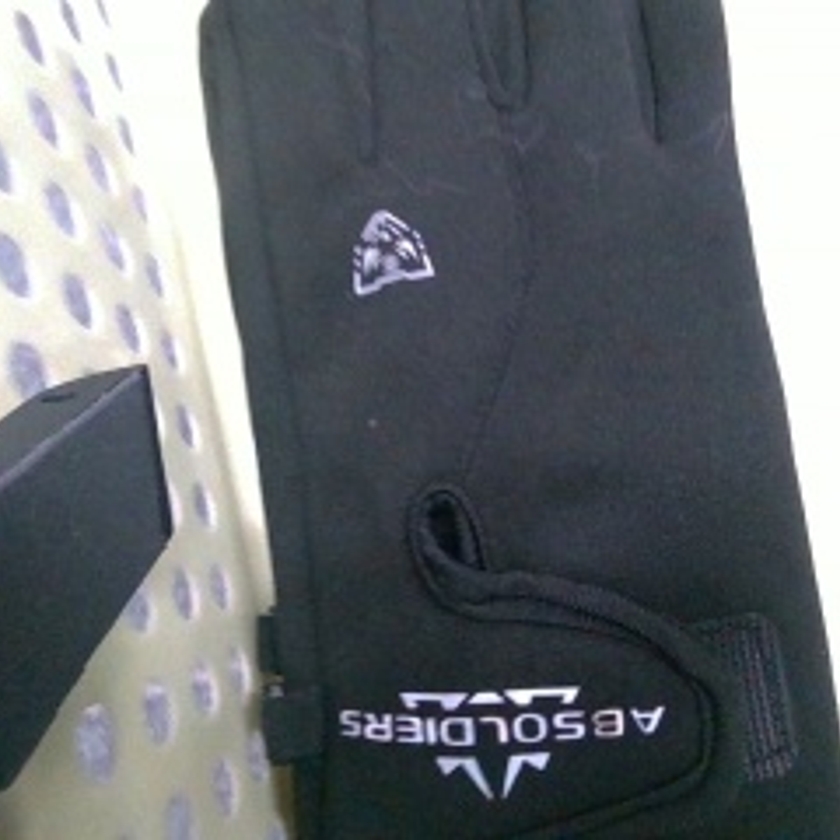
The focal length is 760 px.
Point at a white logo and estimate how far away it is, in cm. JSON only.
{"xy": [393, 260], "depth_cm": 12.9}
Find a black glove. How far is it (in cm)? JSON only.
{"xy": [547, 635], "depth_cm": 11.2}
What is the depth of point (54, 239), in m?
0.112
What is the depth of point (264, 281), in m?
0.135
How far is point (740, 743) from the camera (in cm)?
11.3
